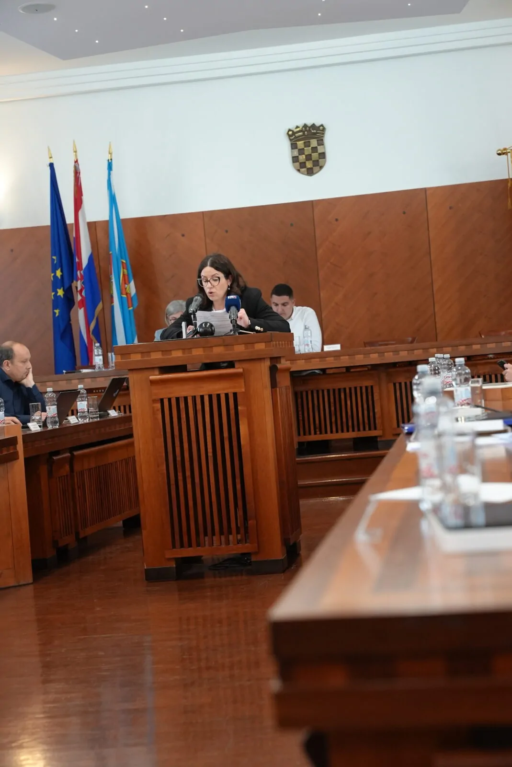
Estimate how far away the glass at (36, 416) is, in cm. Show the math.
Edges: (38, 402), (38, 427)
Real span ~ 13.3 cm
Span in pixels = 427 - 402 = 25 px
Focal length ~ 1490 px
Depth = focal length * real span / span in pixels = 1490 * 13.3 / 25 = 792.7 cm
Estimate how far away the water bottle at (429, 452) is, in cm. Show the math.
Edges: (429, 375), (429, 510)
Real span ~ 21.7 cm
Span in pixels = 510 - 375 = 135 px
Depth = focal length * real span / span in pixels = 1490 * 21.7 / 135 = 239.5 cm
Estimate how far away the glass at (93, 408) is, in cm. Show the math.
Edges: (92, 395), (94, 420)
Real span ~ 14.8 cm
Span in pixels = sqrt((94 - 92)**2 + (420 - 395)**2) = 25 px
Depth = focal length * real span / span in pixels = 1490 * 14.8 / 25 = 882.1 cm
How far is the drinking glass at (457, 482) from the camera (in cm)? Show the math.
Edges: (455, 425), (462, 528)
Real span ~ 15.0 cm
Span in pixels = sqrt((462 - 455)**2 + (528 - 425)**2) = 103 px
Depth = focal length * real span / span in pixels = 1490 * 15.0 / 103 = 217.0 cm
